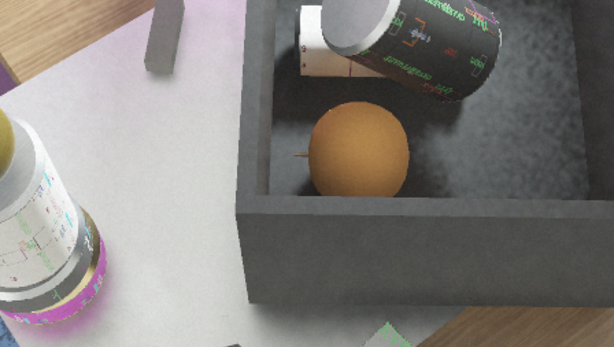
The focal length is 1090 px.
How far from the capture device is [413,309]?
772 millimetres

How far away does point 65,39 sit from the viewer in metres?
0.861

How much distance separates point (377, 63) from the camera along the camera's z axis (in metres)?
0.708

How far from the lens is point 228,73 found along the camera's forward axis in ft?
2.784

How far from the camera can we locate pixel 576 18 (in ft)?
2.788

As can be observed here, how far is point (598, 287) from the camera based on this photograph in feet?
2.397
